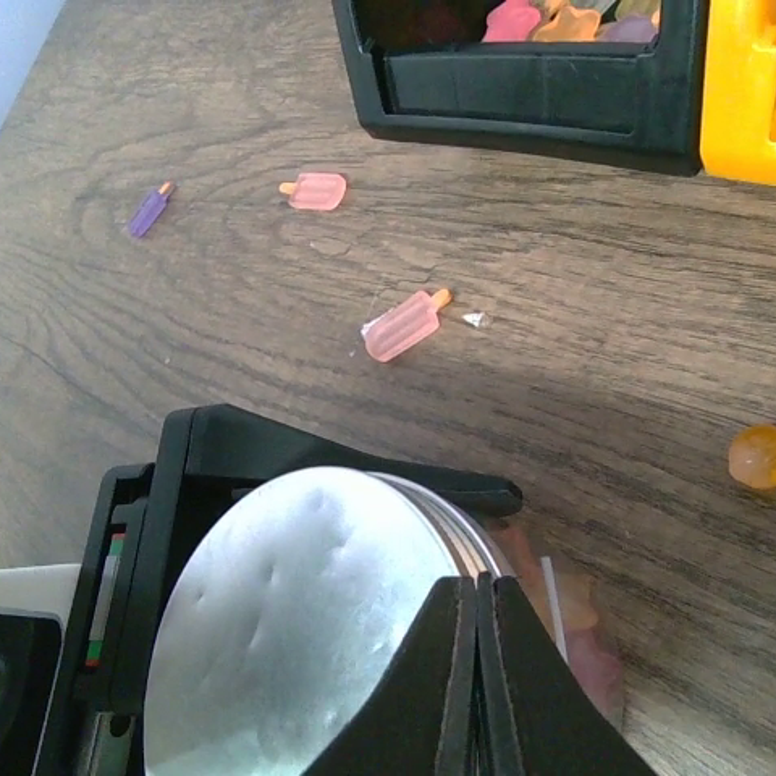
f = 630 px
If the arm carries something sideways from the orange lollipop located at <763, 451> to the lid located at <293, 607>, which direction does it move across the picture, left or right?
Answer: Left
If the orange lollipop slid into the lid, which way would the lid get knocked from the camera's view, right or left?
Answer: Left
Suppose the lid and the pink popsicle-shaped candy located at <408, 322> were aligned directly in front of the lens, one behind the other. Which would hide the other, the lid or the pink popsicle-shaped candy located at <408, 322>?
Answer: The lid
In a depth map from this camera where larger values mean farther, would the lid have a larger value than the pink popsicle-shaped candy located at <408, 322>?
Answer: No
